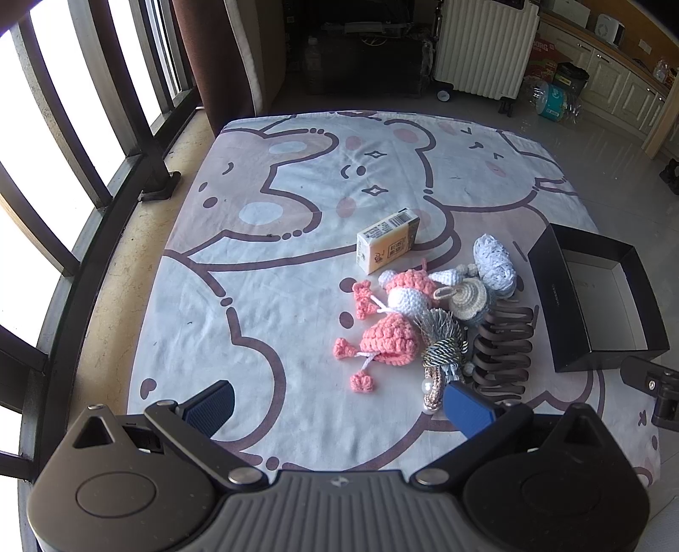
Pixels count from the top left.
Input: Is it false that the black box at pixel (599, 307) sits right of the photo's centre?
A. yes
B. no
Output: B
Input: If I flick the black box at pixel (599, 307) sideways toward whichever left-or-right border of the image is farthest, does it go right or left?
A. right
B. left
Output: B
